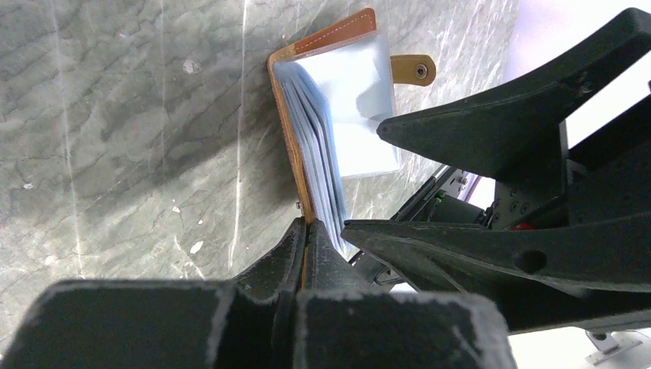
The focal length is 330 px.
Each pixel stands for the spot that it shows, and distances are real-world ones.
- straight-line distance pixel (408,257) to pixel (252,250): 11 cm.
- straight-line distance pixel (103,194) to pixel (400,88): 24 cm.
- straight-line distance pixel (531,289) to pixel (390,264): 6 cm.
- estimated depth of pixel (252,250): 22 cm.
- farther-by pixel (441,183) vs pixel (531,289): 31 cm.
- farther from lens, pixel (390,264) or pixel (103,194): Pixel (390,264).
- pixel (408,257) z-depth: 15 cm.
